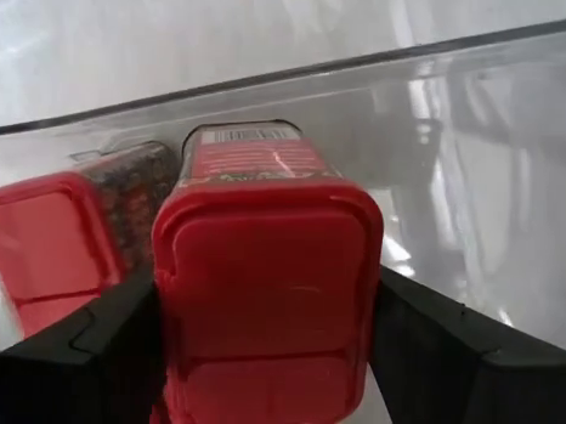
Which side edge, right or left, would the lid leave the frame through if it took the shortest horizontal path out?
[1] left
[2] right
1
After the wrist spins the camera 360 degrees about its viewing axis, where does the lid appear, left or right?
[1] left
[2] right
1
